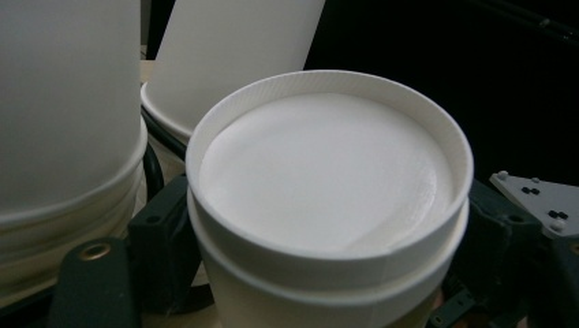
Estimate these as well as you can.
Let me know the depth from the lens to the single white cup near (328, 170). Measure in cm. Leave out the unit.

7.7

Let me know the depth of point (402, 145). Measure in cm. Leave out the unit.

8.2

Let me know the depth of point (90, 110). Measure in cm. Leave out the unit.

7.6

